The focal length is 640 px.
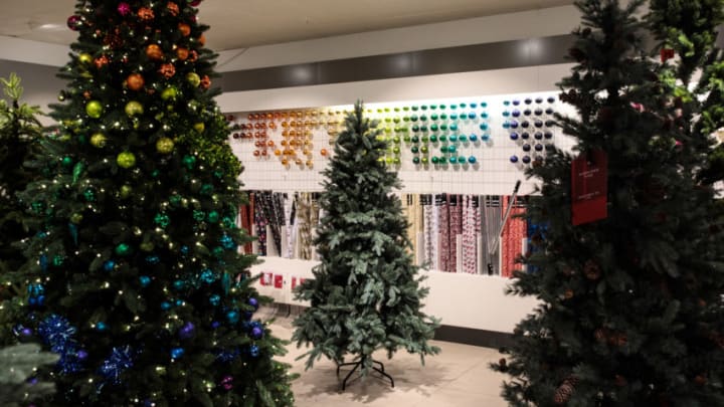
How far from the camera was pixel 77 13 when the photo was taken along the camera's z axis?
3129 millimetres

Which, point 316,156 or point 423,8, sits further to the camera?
point 316,156

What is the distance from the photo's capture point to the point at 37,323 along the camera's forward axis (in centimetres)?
306

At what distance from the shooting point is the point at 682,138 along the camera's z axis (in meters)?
2.39

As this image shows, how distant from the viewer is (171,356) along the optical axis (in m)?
3.06

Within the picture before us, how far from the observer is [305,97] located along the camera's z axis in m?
6.84

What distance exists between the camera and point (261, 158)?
7.48 meters

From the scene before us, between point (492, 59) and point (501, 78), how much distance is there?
10.0 inches

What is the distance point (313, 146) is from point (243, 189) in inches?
46.1

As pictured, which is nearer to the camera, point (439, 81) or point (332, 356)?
point (332, 356)

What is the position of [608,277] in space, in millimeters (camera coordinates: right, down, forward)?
(895, 270, 2314)

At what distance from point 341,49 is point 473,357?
3.40 meters

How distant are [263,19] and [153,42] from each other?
3014 mm

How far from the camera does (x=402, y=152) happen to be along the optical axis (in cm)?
644

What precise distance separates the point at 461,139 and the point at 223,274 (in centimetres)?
341

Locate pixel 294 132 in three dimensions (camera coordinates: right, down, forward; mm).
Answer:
(-756, -795, 7109)

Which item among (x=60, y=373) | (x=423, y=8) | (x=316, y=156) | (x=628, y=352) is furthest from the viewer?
(x=316, y=156)

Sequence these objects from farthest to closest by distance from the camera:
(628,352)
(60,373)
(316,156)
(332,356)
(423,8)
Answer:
(316,156) → (423,8) → (332,356) → (60,373) → (628,352)

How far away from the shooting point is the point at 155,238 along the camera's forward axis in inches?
117

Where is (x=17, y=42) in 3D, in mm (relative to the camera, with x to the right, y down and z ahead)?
(-3893, -1819, 7215)

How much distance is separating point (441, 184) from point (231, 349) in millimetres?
3395

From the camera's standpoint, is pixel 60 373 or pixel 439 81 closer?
pixel 60 373

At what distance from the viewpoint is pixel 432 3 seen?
17.6 ft
